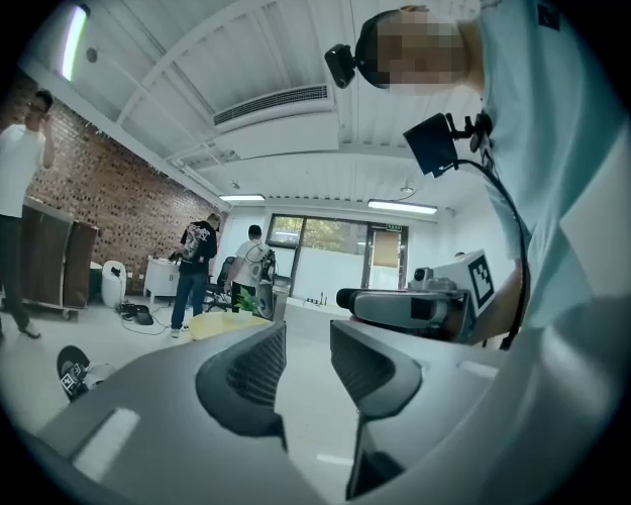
what depth is pixel 211,316 at
Use meters. Roughly 0.9 metres.
How far from pixel 406,195 is pixel 340,245? Use meters. Roughly 1.9 metres.
Give the depth of pixel 389,173 relative to the camera. Use meters. Roughly 2.3 metres.
Need depth of pixel 401,225 from the camera. Use meters. Roughly 3.4 metres.
